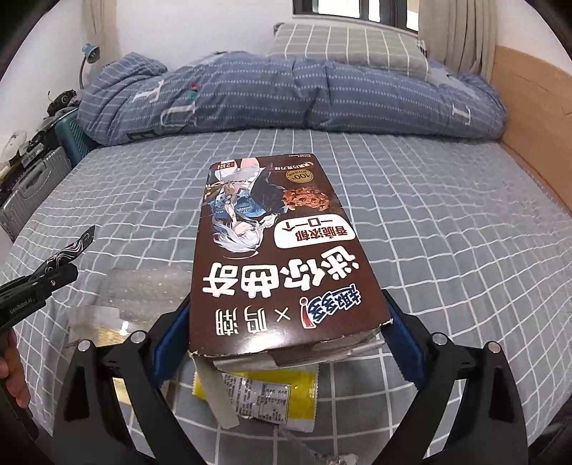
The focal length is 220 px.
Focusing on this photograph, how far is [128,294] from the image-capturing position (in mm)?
218

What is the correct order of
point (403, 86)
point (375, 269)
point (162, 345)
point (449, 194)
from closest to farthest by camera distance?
point (162, 345)
point (375, 269)
point (449, 194)
point (403, 86)

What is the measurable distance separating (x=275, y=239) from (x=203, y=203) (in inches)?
2.29

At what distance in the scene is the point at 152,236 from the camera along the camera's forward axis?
291mm

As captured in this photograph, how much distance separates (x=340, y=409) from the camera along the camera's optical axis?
0.141 m

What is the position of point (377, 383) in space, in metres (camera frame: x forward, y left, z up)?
(0.155, -0.078, -0.136)

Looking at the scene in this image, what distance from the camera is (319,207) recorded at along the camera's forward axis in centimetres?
13.1

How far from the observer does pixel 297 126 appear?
606 mm

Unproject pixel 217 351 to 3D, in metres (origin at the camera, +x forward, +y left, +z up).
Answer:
(0.075, 0.030, -0.047)

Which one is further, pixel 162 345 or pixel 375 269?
pixel 375 269

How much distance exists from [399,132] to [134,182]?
77.5 centimetres

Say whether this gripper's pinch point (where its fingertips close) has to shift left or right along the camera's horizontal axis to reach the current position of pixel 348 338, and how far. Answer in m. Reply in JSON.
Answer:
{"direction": "right", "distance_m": 0.023}

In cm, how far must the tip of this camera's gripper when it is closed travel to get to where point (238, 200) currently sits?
6.8

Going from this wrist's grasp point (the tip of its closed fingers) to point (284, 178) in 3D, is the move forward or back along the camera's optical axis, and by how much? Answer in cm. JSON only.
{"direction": "forward", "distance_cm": 2.4}

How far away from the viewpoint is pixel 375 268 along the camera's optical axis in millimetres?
249

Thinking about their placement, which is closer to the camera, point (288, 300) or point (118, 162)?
point (288, 300)

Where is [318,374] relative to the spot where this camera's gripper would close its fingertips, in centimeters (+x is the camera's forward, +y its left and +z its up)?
(3.6, -2.3, -8.8)

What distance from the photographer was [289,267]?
103mm

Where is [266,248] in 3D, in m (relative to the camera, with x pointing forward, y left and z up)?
(0.112, 0.012, -0.008)

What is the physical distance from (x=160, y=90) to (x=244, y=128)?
34.5 centimetres

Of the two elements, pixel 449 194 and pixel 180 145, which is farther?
pixel 180 145

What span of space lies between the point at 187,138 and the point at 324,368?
0.714m

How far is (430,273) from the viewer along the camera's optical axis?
0.784 ft

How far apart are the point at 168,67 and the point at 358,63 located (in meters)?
0.898

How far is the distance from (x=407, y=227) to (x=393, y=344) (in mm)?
261

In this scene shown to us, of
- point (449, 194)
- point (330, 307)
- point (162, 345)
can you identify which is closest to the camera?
point (162, 345)

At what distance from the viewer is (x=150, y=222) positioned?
31.7 centimetres
